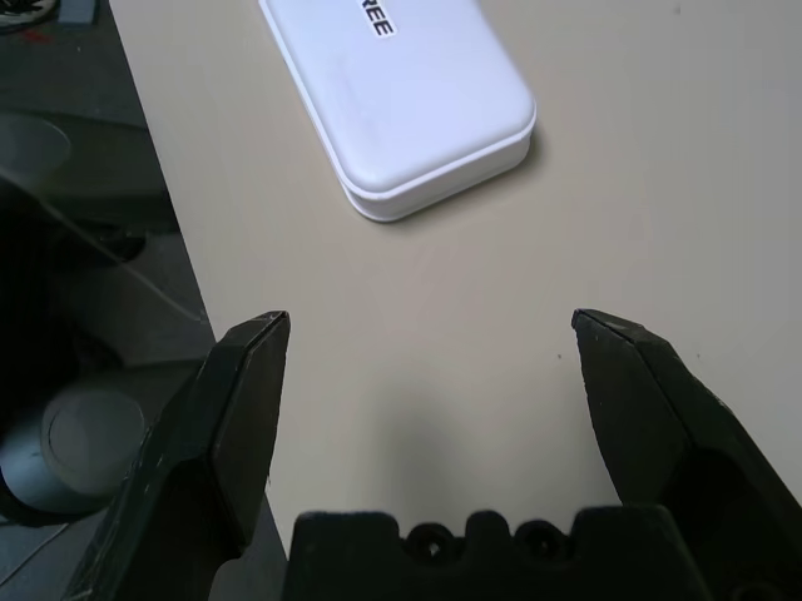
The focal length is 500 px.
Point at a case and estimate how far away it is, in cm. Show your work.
Position in the image: (401, 88)
Edges: (310, 118), (494, 35)
Span in pixels = sqrt((494 - 310)^2 + (118 - 35)^2) = 202 px
Physical span: about 8.7 cm
Depth = focal length * physical span / span in pixels = 500 * 8.7 / 202 = 21.5 cm
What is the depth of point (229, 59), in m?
0.242
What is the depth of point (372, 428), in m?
0.192
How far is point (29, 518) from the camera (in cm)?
32.3
